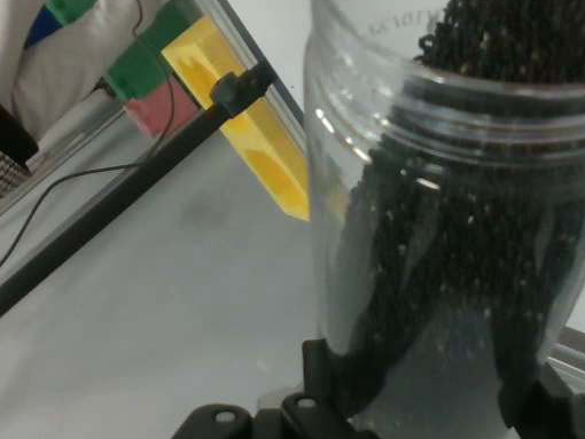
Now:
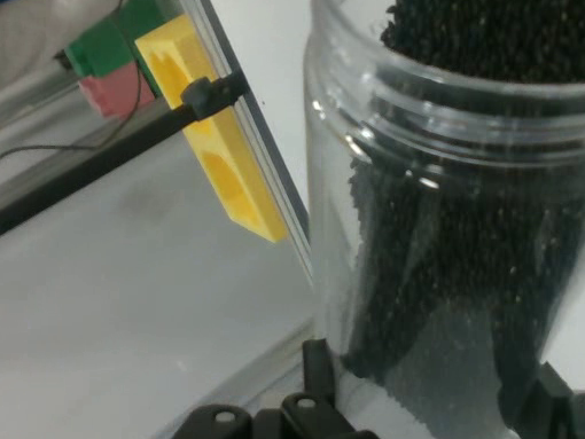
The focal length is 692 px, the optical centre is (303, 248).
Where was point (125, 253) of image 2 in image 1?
[192, 264]
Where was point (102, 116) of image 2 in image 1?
[151, 135]
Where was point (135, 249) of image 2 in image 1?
[201, 258]
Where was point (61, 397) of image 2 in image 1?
[153, 412]
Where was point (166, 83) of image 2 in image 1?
[197, 86]
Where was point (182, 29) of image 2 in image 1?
[204, 30]
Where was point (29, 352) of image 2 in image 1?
[117, 373]
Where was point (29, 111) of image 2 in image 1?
[83, 144]
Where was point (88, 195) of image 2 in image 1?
[149, 214]
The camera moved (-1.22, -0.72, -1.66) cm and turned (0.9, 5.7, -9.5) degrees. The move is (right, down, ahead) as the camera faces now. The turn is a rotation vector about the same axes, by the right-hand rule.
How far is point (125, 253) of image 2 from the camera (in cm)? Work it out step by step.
Same point in image 1: (192, 264)
Lens distortion: small
Corrected for the turn = (192, 264) rotated by (-0.9, -5.7, 9.5) degrees = (118, 251)
Shift in x = 118 − 125 = -7 px, too small to triangulate
Depth ≈ 151.8 cm
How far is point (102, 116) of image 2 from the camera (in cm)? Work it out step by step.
Same point in image 1: (151, 135)
Lens distortion: small
Corrected for the turn = (151, 135) rotated by (-0.9, -5.7, 9.5) degrees = (98, 113)
Shift in x = 98 − 102 = -4 px, too small to triangulate
Depth ≈ 234.9 cm
